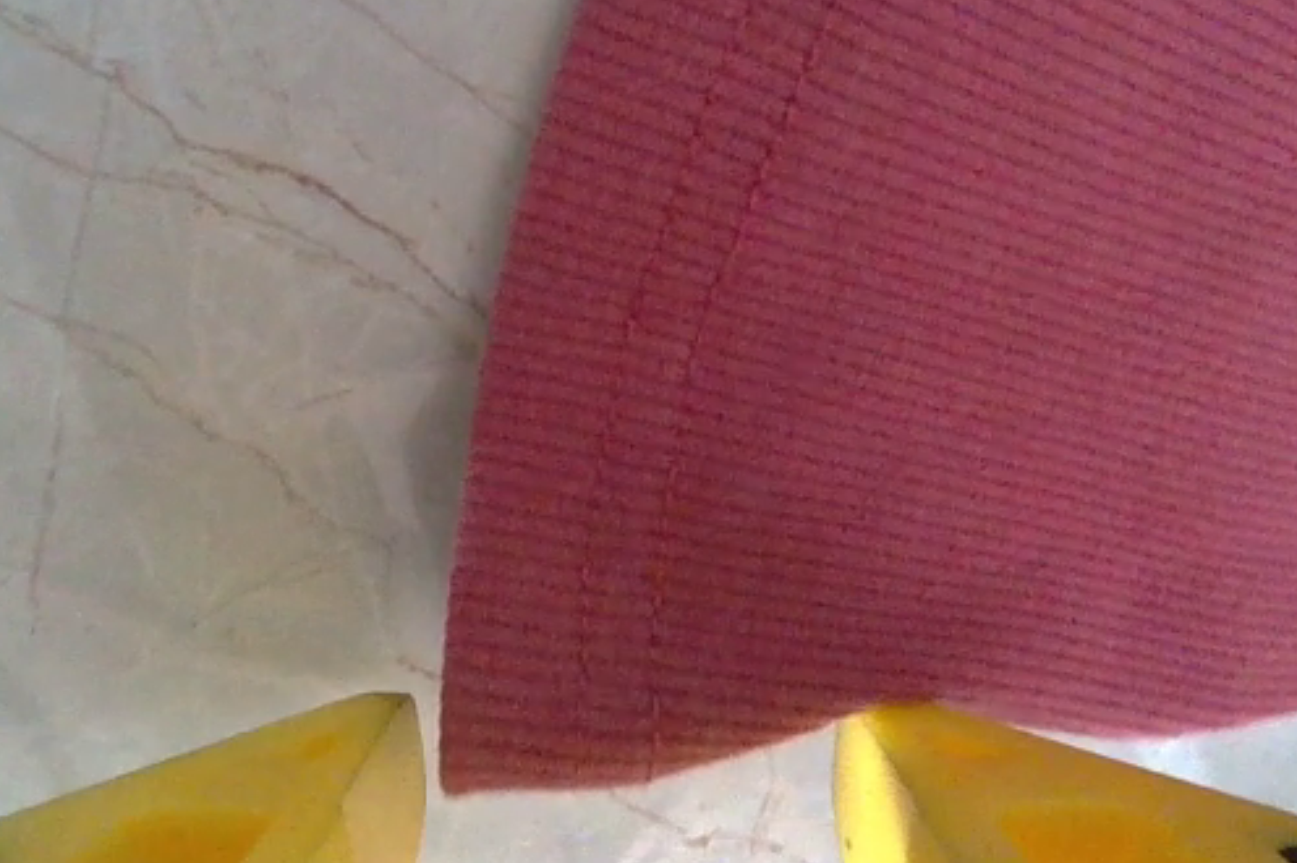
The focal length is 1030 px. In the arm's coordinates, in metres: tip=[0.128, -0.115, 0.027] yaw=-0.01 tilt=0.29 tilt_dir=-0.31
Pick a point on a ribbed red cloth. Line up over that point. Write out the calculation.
Ribbed red cloth: pixel (981, 336)
Going straight down, the gripper lands at: (618, 717)
Error right in the picture: about 0.037 m
Error up in the picture: about 0.031 m
Picture right, in the arm's axes = (cos(yaw), sin(yaw)) = (cos(-0.01), sin(-0.01)) = (1.000, -0.010)
Picture up, in the arm's axes = (-sin(yaw), cos(yaw)) = (0.010, 1.000)
Move = error right * picture right + error up * picture up = 0.037 * (1.000, -0.010) + 0.031 * (0.010, 1.000) = (0.037, 0.031) m
Goal = tip + move = (0.128, -0.115) + (0.037, 0.031) = (0.165, -0.084) m
Length of the move = sqrt(0.037^2 + 0.031^2) = 0.048 m
Lined up to begin with (within 0.02 m)? 0.048 >= 0.02, so no
